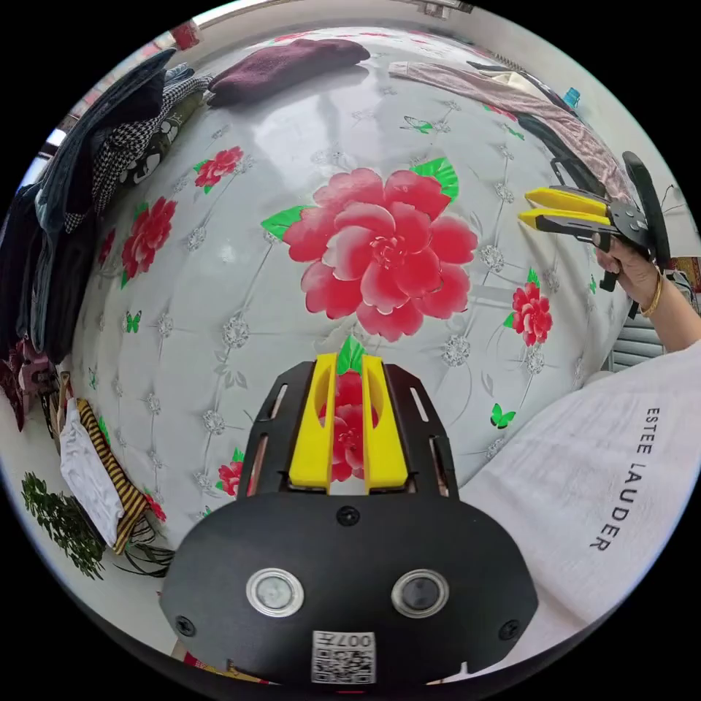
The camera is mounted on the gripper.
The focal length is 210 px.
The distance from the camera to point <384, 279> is 8 inches.
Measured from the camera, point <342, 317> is 8 inches away.
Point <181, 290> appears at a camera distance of 8 inches.
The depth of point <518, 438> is 9 inches.
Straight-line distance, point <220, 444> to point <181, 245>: 11 inches.
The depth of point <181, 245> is 8 inches.
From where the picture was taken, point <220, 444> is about 9 inches away.
